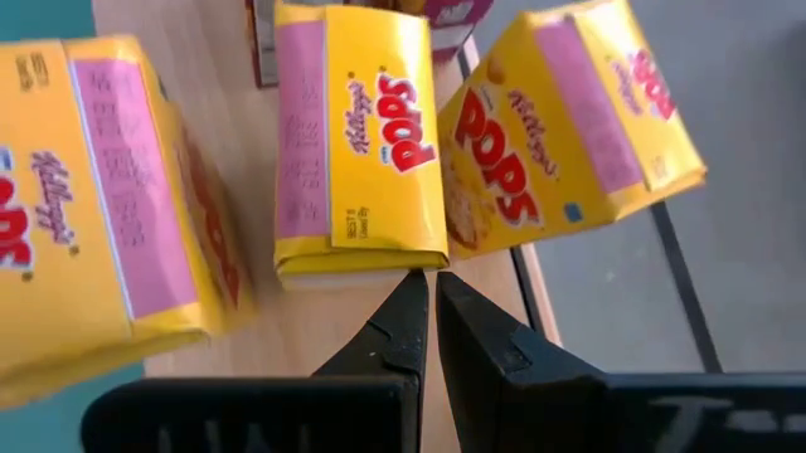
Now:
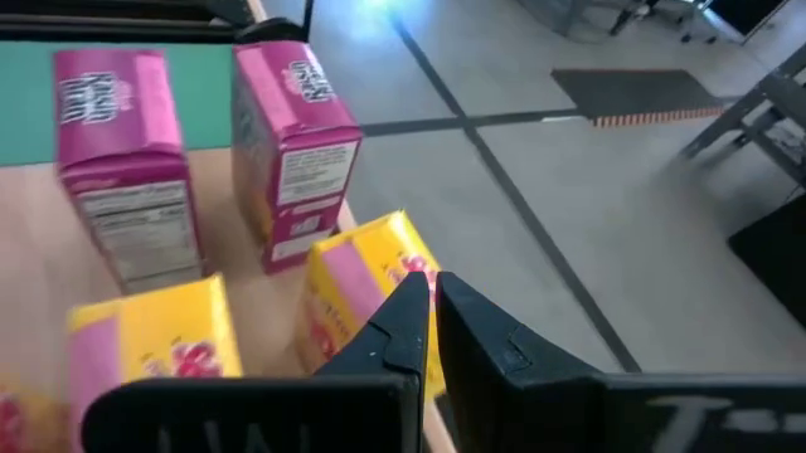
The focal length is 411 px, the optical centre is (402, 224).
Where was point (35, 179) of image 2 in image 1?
out of view
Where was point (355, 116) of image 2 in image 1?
out of view
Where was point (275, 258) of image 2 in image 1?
hidden
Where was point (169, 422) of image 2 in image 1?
on the gripper
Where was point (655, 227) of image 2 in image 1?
[751, 102]
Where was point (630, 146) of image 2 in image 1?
out of view
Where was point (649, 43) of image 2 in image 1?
out of view
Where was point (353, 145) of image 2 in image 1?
out of view
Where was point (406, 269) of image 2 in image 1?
[631, 64]
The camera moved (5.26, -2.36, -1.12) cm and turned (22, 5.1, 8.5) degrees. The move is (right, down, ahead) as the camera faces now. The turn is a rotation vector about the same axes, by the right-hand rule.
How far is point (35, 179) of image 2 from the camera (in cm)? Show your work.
Match in image 1: out of view, so can't triangulate
Depth by eye ≈ 26.1 cm
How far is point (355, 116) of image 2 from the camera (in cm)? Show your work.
Match in image 1: out of view, so can't triangulate
Depth by eye ≈ 168.6 cm
